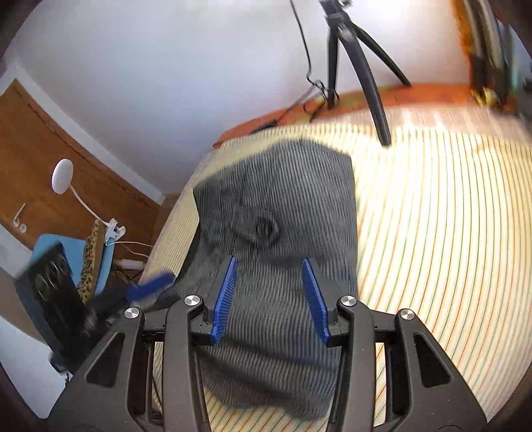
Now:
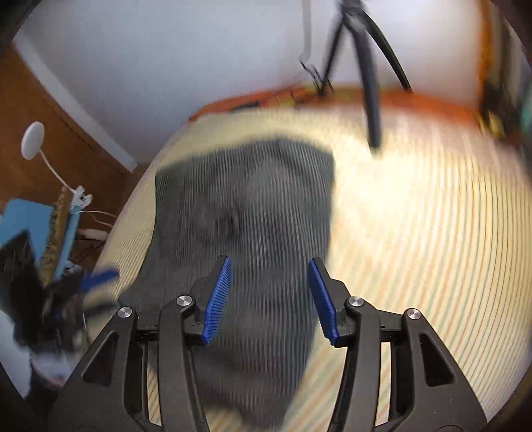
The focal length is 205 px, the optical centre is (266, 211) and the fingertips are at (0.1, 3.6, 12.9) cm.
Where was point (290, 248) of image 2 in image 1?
[321, 243]
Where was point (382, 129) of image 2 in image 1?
[389, 124]
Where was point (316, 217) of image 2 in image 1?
[340, 213]
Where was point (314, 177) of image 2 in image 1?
[334, 175]
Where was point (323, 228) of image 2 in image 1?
[347, 223]
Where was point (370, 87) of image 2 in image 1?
[371, 88]
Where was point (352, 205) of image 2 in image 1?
[372, 199]
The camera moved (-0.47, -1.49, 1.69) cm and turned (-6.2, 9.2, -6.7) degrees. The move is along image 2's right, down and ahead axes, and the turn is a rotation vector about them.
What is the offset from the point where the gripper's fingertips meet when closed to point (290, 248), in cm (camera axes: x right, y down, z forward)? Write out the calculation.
In image 1: (321, 243)
Lens distortion: small
Without the rotation = (321, 243) rotated by (6.2, -9.2, 6.7) degrees = (284, 224)
Disparity in y = 224 − 248 = -24 px
Pixels from centre = 224 − 211 = 13 px
Depth = (focal length × move down − pixels from centre × move ahead) / disparity = (205 × (-1.49) − 13 × 1.69) / (-24) = (-305.45 − 21.97) / (-24) = -327.42 / (-24) = 13.6 cm
Right of the camera = (x − centre x) × depth / focal length = (290 − 266) × 13.6 / 205 = 1.6 cm
Down from the camera = (y − centre y) × depth / focal length = (248 − 211) × 13.6 / 205 = 2.5 cm
Offset = (right, down, depth) − fingertips = (1.6, 2.5, 13.6) − (0.1, 3.6, 12.9) = (1.5, -1.1, 0.7) cm
Between the fingers? maybe
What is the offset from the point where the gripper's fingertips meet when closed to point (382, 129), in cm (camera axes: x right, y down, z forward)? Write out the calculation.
In image 1: (389, 124)
Lens distortion: too large to triangulate
Depth ≈ 20.2 cm
Right of the camera ≈ 13.9 cm
Down from the camera ≈ -9.8 cm
Offset = (right, down, depth) − fingertips = (13.9, -9.8, 20.2) − (0.1, 3.6, 12.9) = (13.8, -13.4, 7.3) cm
Between the fingers? no
